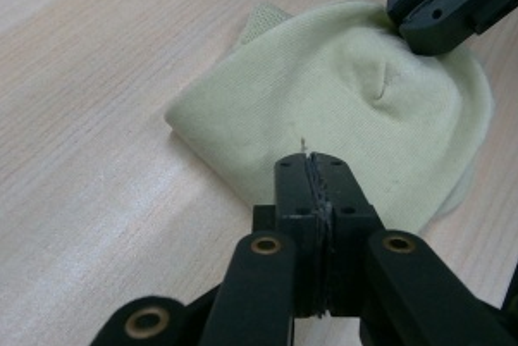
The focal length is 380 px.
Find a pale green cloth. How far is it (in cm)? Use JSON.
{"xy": [320, 85], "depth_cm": 12.5}
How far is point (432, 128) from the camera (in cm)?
12.5
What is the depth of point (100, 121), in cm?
12.4
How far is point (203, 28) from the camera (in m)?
0.147
